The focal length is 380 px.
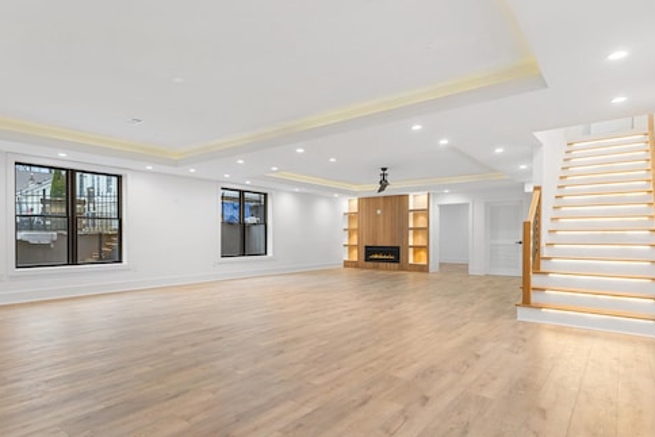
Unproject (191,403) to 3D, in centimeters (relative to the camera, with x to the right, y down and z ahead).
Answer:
(-90, 122, 234)

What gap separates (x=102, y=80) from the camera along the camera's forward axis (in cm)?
387

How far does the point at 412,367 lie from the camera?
3148 mm

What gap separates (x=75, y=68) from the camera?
357cm

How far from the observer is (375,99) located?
4703mm

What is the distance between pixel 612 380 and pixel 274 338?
114 inches

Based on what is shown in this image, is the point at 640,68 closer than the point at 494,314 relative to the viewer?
Yes

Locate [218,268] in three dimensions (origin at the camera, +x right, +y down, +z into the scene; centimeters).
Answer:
(-281, 129, 943)

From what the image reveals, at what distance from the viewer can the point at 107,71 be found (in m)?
3.66

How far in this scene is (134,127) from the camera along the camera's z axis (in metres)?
5.62

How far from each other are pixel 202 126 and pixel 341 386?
14.3 feet

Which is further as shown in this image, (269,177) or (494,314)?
(269,177)

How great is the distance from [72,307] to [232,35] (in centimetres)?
501

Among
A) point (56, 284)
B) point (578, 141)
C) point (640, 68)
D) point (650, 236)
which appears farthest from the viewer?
point (578, 141)

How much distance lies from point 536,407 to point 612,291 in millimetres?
3294

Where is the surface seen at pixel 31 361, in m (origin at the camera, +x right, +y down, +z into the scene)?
(-2.60, 1.26, 3.05)

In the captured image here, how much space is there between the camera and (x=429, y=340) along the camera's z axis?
13.1ft

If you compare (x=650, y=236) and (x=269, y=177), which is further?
(x=269, y=177)

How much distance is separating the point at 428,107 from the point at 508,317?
9.85 ft

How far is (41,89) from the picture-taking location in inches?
160

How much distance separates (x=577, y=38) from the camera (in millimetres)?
2961

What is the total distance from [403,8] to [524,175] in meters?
6.92

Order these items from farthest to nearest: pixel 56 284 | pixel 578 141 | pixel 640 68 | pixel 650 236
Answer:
pixel 578 141, pixel 56 284, pixel 650 236, pixel 640 68
